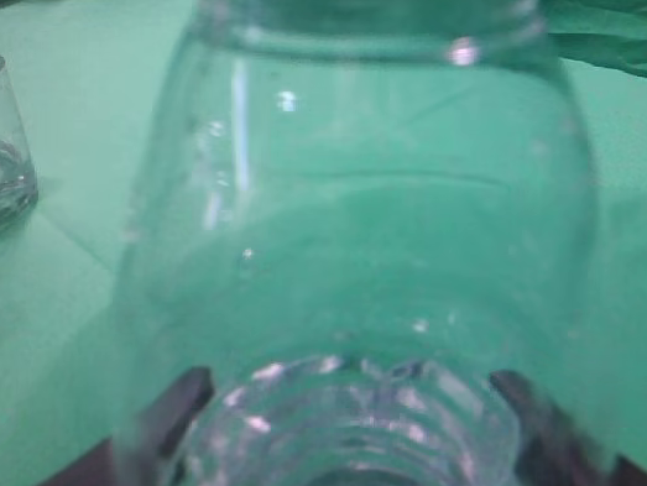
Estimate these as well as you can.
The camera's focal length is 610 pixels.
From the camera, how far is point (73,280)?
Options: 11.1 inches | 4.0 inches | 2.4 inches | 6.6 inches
11.1 inches
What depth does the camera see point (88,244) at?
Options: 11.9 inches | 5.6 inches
11.9 inches
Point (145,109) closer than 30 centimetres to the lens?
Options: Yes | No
No
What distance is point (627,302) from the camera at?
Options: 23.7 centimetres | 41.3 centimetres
23.7 centimetres
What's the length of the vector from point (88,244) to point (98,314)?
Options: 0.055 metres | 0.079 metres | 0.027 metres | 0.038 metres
0.055 metres
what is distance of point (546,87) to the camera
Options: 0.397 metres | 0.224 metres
0.397 metres
